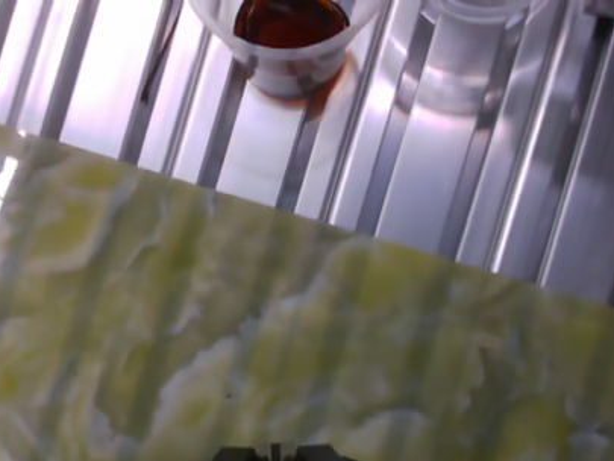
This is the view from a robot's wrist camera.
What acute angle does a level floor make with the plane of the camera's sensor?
5°
